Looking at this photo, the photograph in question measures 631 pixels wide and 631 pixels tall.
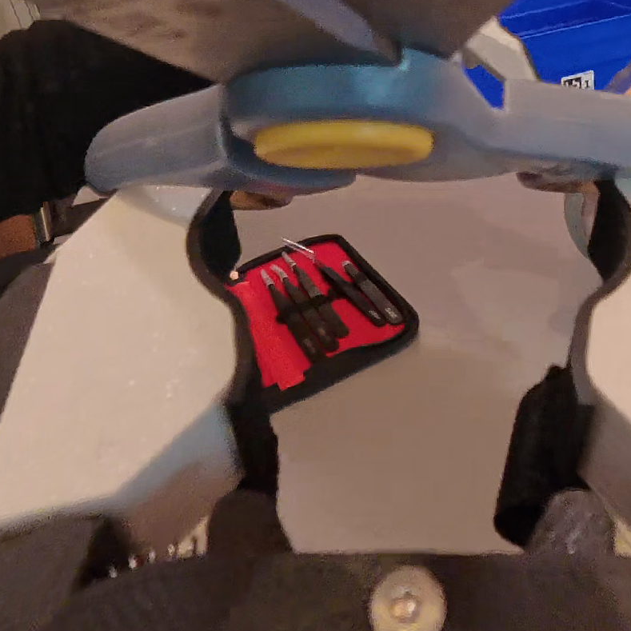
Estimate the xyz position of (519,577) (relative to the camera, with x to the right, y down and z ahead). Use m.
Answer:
(0.017, 0.020, 0.056)

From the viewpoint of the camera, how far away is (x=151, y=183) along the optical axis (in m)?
0.106

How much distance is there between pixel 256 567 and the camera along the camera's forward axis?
0.195 ft

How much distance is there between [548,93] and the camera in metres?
0.083

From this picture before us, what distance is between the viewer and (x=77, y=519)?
0.228ft

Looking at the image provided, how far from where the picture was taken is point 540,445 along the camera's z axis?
0.332 meters

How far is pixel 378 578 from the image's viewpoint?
0.189 feet

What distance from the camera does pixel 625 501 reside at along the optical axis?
2.83 inches

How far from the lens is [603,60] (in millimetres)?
632

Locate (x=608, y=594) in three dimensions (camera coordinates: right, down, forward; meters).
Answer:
(0.023, 0.021, 0.054)

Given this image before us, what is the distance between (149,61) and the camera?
1.351 ft
